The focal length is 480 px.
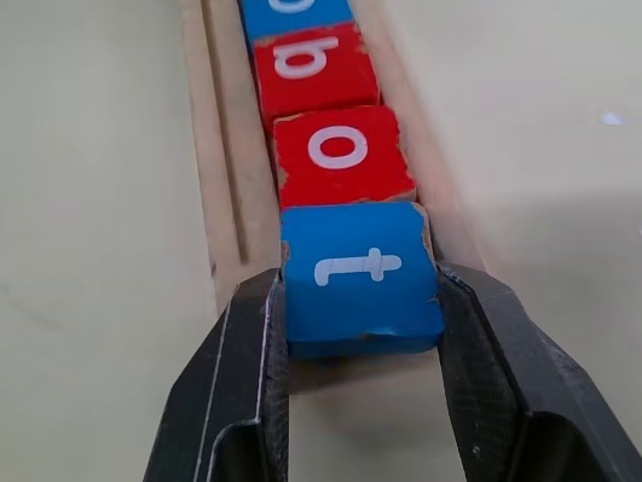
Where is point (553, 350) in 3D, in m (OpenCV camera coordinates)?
(0.032, 0.015, 0.065)

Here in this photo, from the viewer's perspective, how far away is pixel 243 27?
0.476 ft

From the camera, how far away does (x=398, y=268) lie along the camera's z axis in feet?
0.308

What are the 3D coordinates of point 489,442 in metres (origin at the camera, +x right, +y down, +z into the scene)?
(0.024, 0.028, 0.066)

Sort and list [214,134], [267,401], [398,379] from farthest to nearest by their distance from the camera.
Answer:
[214,134]
[398,379]
[267,401]

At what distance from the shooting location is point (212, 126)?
0.131 m

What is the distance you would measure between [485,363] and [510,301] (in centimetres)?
1.3

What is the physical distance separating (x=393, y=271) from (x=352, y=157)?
3.2 centimetres

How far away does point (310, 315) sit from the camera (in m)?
0.089

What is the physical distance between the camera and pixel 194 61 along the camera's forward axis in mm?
142

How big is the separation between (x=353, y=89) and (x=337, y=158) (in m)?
0.024

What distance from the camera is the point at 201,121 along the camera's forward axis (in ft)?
0.435

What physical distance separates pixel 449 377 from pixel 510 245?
4.3 centimetres

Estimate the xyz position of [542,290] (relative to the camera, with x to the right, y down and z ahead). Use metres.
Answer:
(0.049, 0.011, 0.107)

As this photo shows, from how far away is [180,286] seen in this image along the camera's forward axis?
0.112 m

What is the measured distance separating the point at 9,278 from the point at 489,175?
0.410 feet

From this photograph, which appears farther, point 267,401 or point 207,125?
point 207,125

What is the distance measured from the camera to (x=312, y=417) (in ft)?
0.305

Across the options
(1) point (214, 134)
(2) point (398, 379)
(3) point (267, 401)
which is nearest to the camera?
(3) point (267, 401)

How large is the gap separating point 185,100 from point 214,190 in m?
0.035

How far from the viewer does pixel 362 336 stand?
8.6cm

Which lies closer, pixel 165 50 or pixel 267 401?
pixel 267 401

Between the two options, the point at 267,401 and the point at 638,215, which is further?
the point at 638,215
